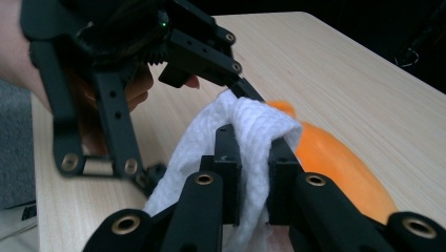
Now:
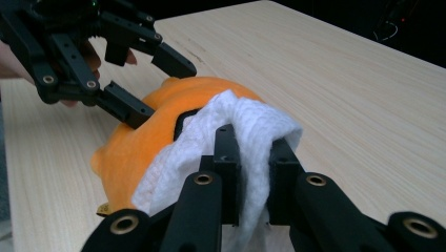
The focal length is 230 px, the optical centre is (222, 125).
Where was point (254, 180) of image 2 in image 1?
moved
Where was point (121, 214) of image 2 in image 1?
on the gripper
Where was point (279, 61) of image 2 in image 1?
[320, 84]
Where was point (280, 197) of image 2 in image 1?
on the gripper
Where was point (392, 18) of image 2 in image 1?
[415, 46]
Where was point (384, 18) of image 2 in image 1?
[407, 44]
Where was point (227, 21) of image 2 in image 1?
[266, 30]
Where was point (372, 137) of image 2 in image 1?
[419, 188]
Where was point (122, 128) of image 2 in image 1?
hidden
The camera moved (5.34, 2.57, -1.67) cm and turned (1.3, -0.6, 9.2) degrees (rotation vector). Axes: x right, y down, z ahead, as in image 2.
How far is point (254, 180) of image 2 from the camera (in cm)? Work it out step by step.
In image 1: it moved, so can't triangulate
Depth by eye ≈ 7.9 cm
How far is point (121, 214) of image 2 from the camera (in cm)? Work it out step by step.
In image 1: it moves with the camera, so can't triangulate
Depth by eye ≈ 5.8 cm
